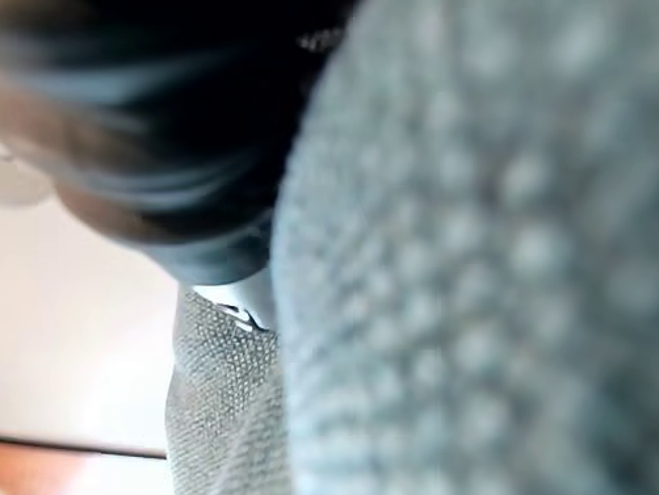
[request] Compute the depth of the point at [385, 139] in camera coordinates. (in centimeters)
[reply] roughly 5.0 cm
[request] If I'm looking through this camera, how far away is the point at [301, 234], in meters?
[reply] roughly 0.064 m
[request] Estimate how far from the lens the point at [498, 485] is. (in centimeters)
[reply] roughly 3.9 cm
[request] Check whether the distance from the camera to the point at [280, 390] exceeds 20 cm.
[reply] no
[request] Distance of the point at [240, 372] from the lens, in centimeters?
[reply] roughly 10.8 cm
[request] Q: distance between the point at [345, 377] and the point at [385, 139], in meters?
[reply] roughly 0.030 m
